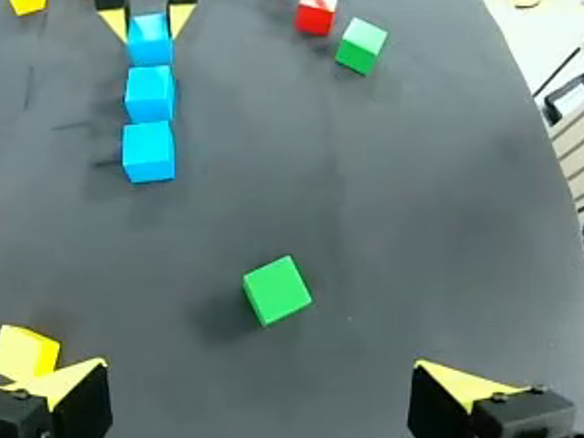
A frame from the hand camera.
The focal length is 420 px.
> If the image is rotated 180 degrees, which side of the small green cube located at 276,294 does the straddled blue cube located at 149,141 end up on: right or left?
right
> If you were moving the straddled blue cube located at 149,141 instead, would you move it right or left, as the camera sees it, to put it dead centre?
right
